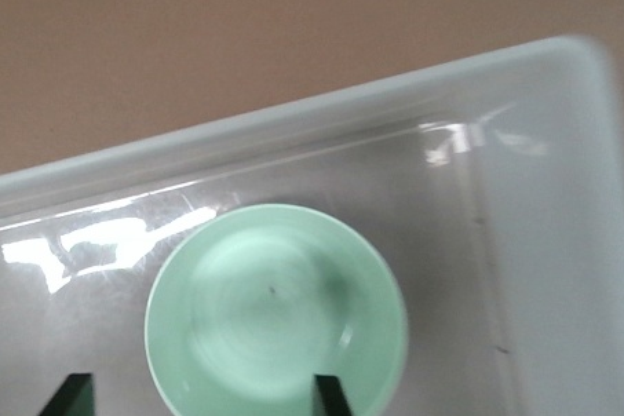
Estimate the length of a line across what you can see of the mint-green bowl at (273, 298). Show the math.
Physical size ≈ 12.7 cm
Opposite edges: (162, 393), (387, 268)
Apparent size = sqrt((387 - 162)^2 + (393 - 268)^2) = 257 px
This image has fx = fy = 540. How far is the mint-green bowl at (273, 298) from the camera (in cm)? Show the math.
Distance = focal length * physical size / apparent size = 540 * 12.7 / 257 = 26.7 cm
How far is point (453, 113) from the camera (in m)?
0.279
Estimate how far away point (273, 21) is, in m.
0.285
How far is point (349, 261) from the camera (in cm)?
28.2
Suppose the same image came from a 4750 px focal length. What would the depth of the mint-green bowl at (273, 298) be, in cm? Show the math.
Distance = focal length * physical size / apparent size = 4750 * 12.7 / 257 = 234.7 cm
